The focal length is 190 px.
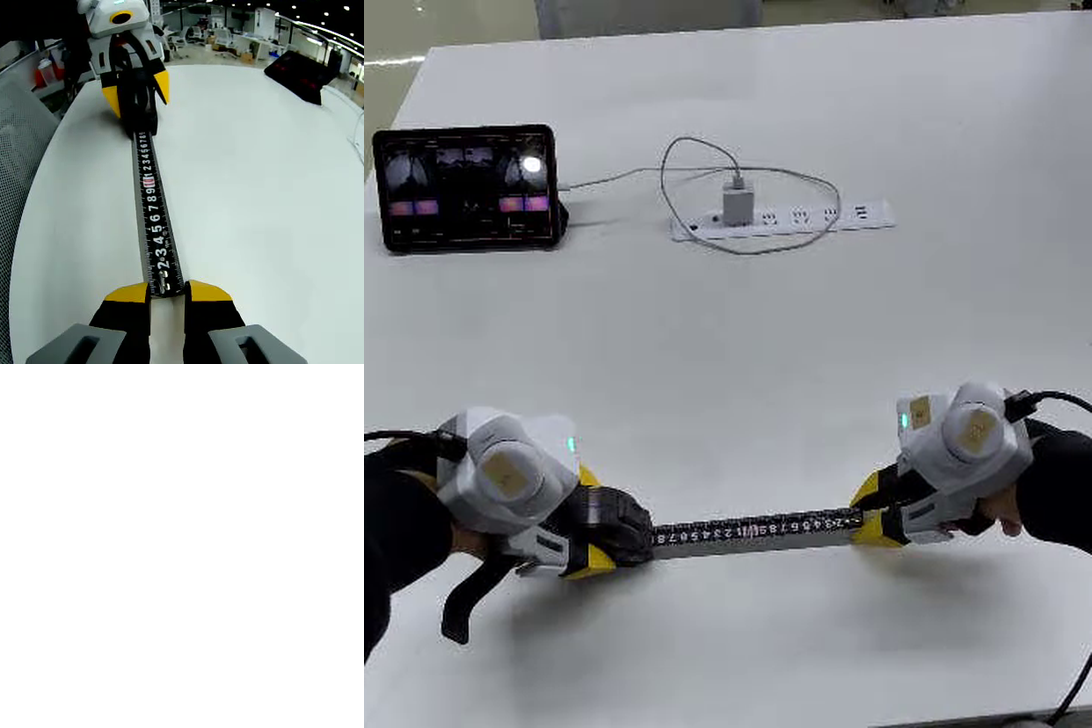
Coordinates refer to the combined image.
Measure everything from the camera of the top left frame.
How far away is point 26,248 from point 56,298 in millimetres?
69

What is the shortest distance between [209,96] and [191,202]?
255 millimetres

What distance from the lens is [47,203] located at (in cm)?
17.4

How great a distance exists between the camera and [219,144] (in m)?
0.24

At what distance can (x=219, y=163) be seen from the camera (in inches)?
8.39

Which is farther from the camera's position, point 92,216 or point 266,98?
point 266,98

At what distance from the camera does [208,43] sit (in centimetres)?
324.3

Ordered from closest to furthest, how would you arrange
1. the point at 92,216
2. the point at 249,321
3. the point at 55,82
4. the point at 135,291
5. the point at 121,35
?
1. the point at 135,291
2. the point at 249,321
3. the point at 92,216
4. the point at 121,35
5. the point at 55,82

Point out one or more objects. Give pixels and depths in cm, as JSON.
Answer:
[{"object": "case", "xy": [141, 98], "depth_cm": 22.5}]

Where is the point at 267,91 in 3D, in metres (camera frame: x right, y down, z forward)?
(0.215, -0.223, 0.388)

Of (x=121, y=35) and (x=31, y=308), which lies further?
(x=121, y=35)

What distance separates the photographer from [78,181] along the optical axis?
0.644 feet

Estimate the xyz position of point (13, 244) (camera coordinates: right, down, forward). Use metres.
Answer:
(-0.207, 0.077, 0.150)

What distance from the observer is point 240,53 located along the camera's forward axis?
3.07 meters

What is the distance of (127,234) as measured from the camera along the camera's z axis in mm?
154

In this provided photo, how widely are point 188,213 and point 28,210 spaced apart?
189 millimetres

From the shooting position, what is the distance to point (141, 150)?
0.708ft

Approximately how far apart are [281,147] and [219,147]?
0.318 feet
